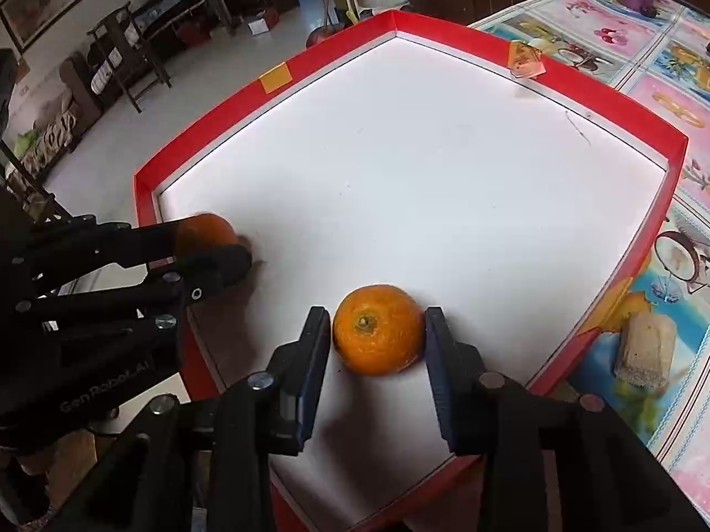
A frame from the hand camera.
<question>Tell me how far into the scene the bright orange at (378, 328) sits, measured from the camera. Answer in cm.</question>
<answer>10.3 centimeters</answer>
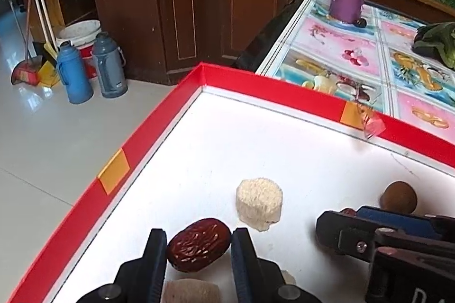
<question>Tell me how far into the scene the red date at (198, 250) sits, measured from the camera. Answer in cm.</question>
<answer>11.3 centimeters</answer>
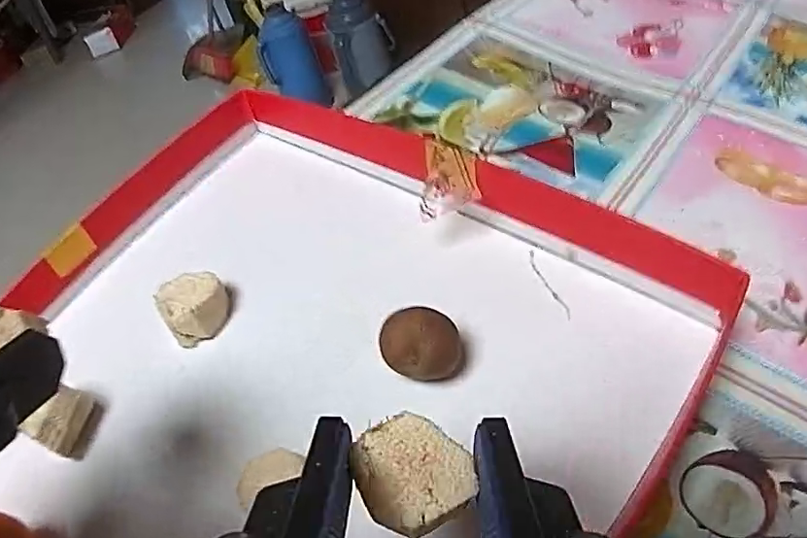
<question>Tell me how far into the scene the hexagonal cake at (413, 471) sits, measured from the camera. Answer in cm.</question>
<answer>11.1 centimeters</answer>
